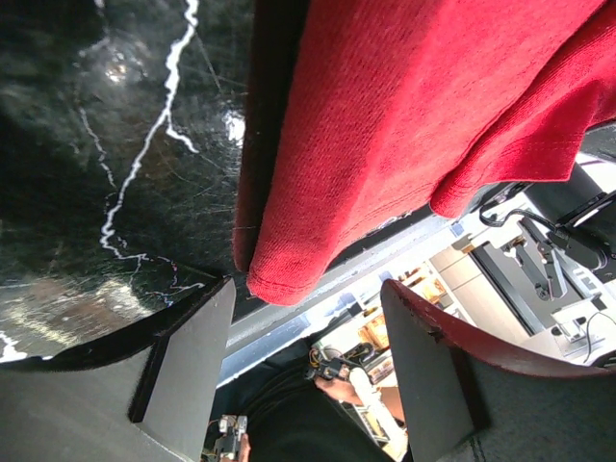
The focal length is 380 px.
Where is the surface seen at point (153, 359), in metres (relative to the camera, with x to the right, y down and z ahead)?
(-0.032, 0.026, 0.077)

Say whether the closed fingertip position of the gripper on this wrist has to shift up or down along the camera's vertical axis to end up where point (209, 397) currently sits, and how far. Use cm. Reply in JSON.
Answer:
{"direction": "down", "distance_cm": 3.3}

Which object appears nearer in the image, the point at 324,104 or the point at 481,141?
the point at 324,104

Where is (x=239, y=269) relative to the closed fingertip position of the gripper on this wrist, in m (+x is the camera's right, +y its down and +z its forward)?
(-0.026, -0.005, 0.002)

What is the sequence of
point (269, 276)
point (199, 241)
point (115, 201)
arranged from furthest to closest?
point (269, 276), point (199, 241), point (115, 201)

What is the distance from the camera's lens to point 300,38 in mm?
61

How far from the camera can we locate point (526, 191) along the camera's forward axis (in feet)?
1.463

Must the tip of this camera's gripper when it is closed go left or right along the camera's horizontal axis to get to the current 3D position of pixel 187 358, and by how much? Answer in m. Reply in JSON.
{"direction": "left", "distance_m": 0.030}

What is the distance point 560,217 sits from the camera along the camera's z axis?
0.422 metres

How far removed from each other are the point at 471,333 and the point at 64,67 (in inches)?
3.61

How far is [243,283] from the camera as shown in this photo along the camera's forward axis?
174mm

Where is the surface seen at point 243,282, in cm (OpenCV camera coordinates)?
(-3.0, 2.2, 17.3)

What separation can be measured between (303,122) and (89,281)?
66 millimetres

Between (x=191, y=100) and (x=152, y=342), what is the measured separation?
1.98 inches

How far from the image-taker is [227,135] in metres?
0.073

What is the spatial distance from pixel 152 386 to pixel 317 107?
6.4 centimetres

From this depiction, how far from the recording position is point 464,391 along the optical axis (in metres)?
0.071

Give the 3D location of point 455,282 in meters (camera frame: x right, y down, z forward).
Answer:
(1.525, 0.500, 3.898)

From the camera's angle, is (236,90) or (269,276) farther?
(269,276)

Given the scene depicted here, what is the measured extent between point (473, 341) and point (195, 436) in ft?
0.264

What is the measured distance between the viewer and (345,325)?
964 millimetres

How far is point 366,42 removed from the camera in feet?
0.178

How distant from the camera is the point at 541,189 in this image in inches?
16.96

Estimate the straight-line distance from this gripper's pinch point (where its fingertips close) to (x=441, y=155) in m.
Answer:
0.075

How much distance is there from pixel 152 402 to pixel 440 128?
0.377ft

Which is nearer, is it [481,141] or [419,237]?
[481,141]

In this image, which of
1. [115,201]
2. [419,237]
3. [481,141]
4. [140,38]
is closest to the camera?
[140,38]
